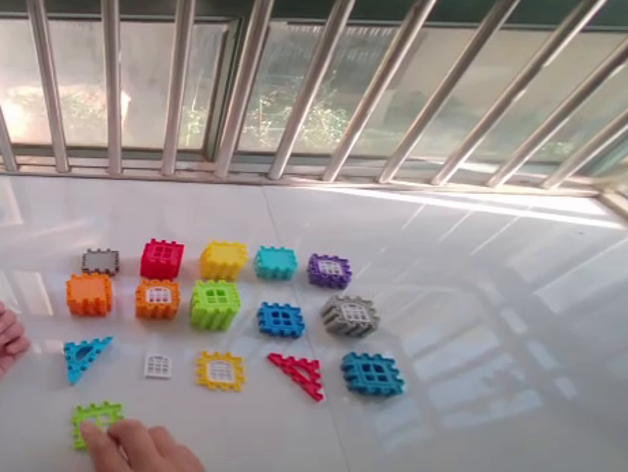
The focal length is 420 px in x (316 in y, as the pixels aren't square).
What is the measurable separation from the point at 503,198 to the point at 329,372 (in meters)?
0.659

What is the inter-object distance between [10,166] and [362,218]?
722 mm

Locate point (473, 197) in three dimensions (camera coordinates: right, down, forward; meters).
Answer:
(0.279, -0.103, 1.003)

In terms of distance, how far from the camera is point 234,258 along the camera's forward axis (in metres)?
0.565

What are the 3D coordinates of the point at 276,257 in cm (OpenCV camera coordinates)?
(-5.4, 3.9, 61.5)

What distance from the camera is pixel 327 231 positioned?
1.006m

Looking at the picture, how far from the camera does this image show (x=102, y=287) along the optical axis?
47.1cm

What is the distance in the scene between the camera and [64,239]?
0.546m

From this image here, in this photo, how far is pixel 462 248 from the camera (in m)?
1.170

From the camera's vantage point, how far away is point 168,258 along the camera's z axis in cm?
53.5

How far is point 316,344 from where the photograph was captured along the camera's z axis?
0.572 meters

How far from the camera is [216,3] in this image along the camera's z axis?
574mm

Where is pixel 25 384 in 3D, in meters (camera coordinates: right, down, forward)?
(-0.294, 0.216, 0.387)

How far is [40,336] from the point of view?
0.432 metres
